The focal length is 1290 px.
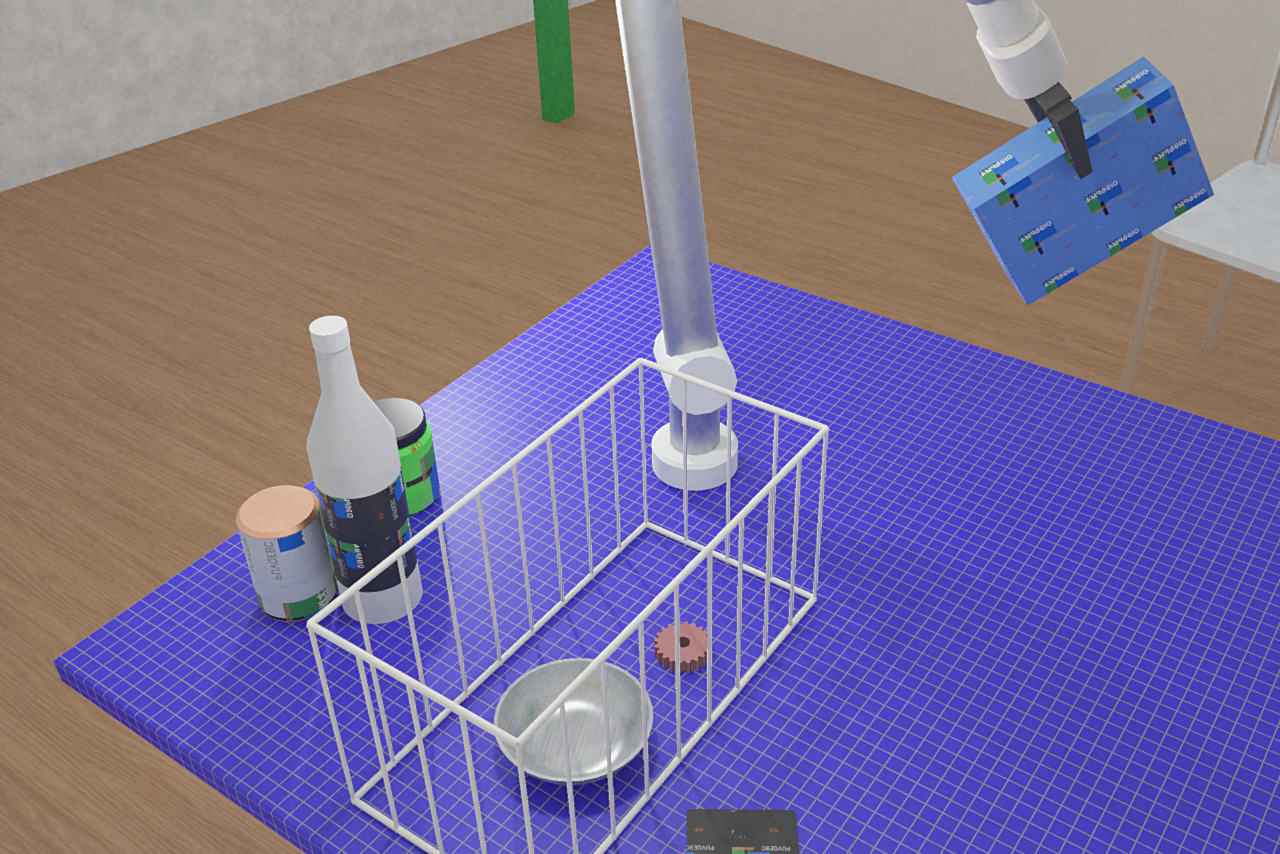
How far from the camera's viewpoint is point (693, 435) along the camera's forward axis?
131.5cm

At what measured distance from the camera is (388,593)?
46.34 inches

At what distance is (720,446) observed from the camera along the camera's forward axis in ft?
4.40

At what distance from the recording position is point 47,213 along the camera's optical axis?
12.000ft

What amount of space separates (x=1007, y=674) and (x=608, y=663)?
348mm

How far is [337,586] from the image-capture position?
122.6cm

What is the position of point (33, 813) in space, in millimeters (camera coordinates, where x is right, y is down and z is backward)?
(-932, 594, -1979)

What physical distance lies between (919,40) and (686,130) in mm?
3248

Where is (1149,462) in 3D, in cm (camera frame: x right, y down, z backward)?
(53.6, 3.7, -135.5)

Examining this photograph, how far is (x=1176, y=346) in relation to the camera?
9.638 feet

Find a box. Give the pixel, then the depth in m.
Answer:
[1100,207], 1.255 m

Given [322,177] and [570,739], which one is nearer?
[570,739]

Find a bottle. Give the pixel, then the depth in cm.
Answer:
(359, 482), 109.8 cm

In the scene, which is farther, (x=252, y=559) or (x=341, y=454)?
(x=252, y=559)

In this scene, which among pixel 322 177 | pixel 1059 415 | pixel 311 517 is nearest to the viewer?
pixel 311 517

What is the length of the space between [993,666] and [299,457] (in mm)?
1874

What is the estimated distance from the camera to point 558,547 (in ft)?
3.81

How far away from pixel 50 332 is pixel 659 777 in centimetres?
259.8

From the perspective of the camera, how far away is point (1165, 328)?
118.12 inches
